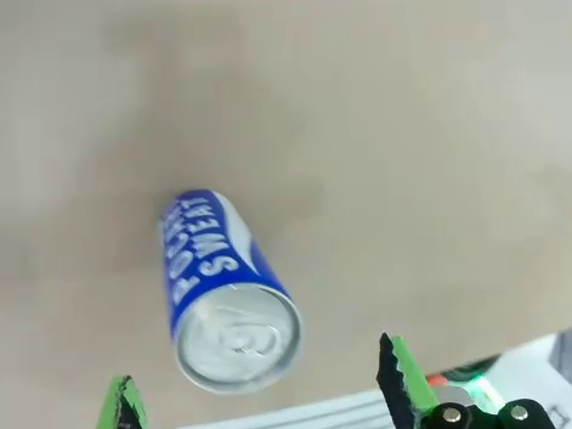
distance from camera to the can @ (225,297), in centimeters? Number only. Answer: 15.8
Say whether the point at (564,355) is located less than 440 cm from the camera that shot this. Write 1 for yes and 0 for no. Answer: 1
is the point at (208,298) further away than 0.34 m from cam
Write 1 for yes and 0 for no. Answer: 0
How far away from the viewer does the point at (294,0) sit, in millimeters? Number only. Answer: 254
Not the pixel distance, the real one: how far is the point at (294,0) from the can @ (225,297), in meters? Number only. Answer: 0.192
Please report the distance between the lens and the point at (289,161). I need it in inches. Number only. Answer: 11.3
